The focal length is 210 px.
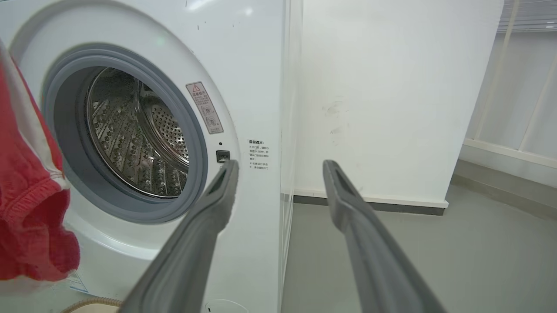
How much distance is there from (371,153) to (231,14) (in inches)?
31.64

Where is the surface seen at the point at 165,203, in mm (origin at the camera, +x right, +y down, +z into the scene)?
(-242, 108, 459)

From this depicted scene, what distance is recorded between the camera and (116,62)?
0.32 metres

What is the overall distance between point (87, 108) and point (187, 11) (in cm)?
37.1

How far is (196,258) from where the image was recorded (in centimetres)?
6.6

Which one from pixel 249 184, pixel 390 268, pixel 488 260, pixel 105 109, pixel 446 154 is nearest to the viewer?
pixel 390 268

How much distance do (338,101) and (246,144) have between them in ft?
2.09

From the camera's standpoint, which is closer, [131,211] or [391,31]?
[131,211]

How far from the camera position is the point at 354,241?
7.6cm

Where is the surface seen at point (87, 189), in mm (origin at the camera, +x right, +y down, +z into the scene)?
(-399, 75, 438)

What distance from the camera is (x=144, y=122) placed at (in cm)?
76.2

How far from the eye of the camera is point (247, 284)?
0.44 metres

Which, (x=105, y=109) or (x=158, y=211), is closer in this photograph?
(x=158, y=211)

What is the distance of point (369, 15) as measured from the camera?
2.411 feet

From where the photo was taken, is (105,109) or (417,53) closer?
(105,109)

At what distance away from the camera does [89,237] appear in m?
0.47

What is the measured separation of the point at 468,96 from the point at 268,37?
0.88 meters

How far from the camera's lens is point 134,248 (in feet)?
1.55

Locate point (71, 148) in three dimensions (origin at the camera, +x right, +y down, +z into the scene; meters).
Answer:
(-0.430, -0.011, 0.434)

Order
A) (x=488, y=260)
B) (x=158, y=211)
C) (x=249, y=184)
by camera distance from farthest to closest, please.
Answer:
(x=488, y=260) > (x=158, y=211) > (x=249, y=184)

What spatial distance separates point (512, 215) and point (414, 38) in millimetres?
920

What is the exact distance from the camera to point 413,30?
72.8 cm

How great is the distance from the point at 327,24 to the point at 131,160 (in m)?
0.81
